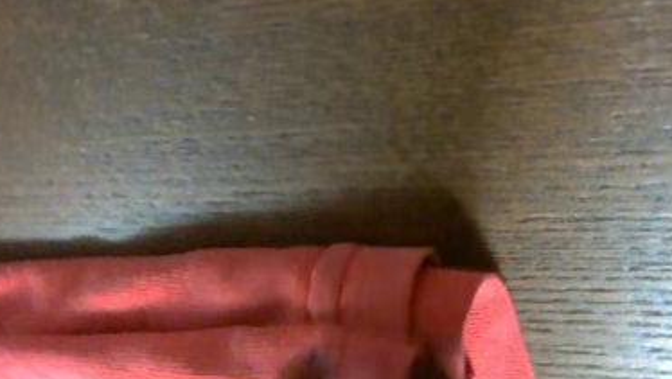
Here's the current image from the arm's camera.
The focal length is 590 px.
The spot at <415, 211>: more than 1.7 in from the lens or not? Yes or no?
yes
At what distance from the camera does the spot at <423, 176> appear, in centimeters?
10.2 cm
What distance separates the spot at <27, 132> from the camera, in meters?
0.128 m
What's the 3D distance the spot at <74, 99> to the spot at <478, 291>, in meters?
0.087 m
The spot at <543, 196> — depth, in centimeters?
9.6 cm
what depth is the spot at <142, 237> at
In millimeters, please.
129 mm
